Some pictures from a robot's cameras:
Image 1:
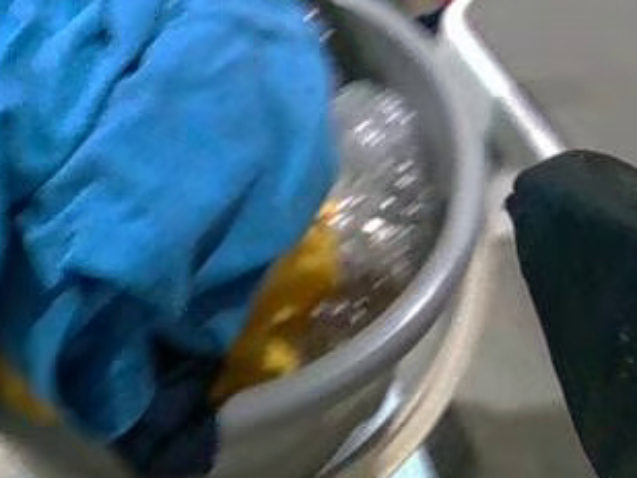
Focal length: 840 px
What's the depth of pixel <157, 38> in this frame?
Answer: 331 millimeters.
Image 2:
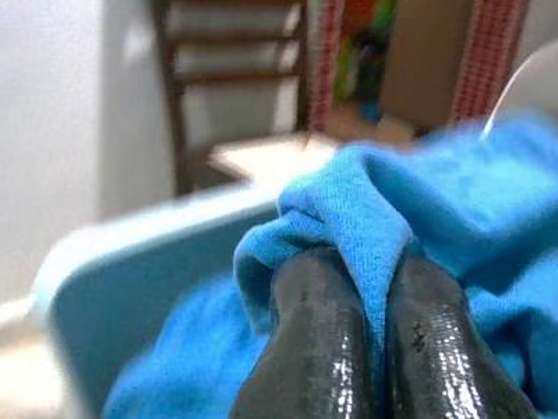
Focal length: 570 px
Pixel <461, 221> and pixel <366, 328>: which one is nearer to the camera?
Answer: Pixel <366, 328>.
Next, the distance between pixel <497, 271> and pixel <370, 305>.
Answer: 47 millimeters.
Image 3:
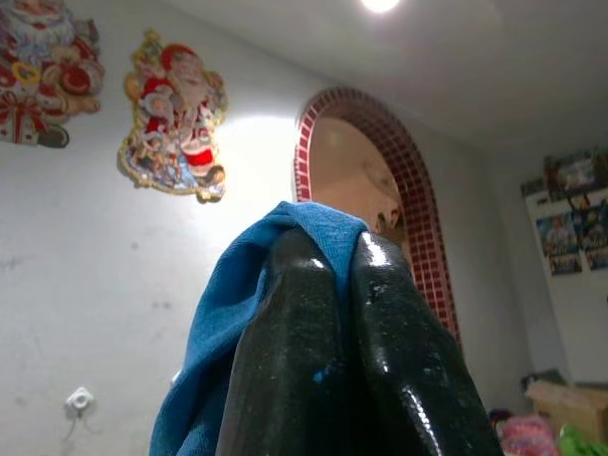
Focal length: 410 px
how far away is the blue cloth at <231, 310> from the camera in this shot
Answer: 98 millimeters.
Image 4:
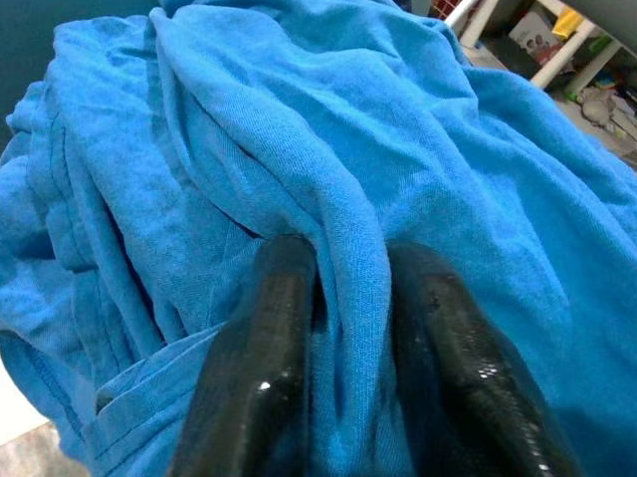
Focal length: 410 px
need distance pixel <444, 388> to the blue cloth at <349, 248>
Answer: 32 millimeters.
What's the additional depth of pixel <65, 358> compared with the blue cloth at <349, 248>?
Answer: 57 millimeters.
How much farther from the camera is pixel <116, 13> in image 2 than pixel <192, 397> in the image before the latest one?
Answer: 1013 millimeters.
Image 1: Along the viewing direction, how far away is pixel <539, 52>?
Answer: 759 millimeters.
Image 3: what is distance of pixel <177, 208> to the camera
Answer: 1132 millimeters.
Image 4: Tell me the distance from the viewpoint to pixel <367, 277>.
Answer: 78 millimeters.
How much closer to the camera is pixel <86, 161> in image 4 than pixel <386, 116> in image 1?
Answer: 343 millimeters.
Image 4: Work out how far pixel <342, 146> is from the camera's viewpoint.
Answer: 115 millimeters.
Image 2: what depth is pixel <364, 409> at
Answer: 60 millimeters.
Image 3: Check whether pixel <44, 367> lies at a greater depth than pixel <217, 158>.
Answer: No.
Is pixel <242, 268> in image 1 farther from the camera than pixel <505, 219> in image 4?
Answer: Yes.
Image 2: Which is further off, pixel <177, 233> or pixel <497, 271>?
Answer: Pixel <177, 233>.
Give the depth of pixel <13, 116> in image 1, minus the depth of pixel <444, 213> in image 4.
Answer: 188 millimeters.
